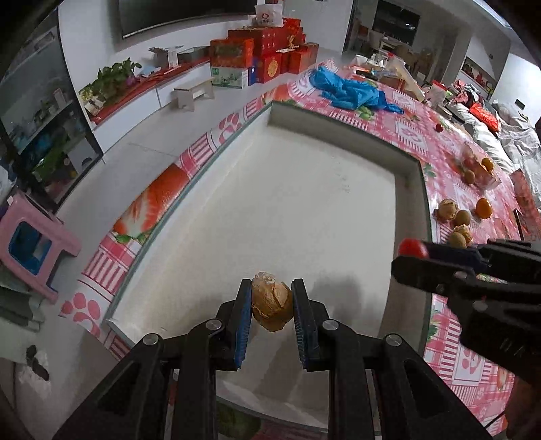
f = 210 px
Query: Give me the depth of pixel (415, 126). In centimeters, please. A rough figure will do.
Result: 34
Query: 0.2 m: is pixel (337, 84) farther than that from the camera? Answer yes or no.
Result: yes
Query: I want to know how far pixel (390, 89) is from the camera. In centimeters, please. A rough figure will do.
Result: 44
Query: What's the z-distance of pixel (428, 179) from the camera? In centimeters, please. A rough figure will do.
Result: 24
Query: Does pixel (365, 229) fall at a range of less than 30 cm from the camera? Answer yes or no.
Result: yes
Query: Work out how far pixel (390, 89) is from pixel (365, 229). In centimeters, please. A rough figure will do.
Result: 56
